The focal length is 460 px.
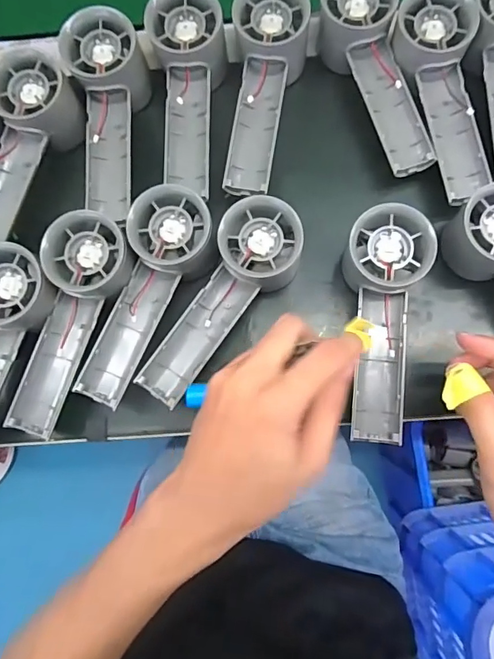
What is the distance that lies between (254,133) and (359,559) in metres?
0.419

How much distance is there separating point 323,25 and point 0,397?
36.5 centimetres

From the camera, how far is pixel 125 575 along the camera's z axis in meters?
0.266

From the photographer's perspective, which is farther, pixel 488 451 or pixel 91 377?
pixel 91 377

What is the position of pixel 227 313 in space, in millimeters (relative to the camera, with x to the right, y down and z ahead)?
(-14, -12, 338)

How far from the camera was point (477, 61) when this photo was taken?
1.103 feet

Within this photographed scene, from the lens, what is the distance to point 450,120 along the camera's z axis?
0.336m

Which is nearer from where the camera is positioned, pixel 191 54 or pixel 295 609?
pixel 191 54

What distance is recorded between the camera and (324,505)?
18.94 inches

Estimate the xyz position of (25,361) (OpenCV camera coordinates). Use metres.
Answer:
(-0.157, 0.022, 0.336)

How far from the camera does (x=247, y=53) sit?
1.126ft

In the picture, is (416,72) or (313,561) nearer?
(416,72)

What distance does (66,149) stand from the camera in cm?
37.6

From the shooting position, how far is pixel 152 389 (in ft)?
1.086

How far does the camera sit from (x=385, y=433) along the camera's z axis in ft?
1.029

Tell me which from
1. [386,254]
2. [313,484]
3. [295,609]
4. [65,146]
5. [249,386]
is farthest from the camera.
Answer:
[313,484]

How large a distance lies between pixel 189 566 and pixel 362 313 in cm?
19.2

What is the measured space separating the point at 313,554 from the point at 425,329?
25.9 cm

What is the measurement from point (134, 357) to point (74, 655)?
6.92 inches

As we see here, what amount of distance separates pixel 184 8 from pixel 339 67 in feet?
0.417

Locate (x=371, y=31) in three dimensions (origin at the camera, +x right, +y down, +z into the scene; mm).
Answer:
(93, -222, 329)

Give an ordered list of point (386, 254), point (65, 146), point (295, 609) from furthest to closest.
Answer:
point (295, 609) > point (65, 146) > point (386, 254)

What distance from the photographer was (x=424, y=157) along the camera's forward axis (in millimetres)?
333
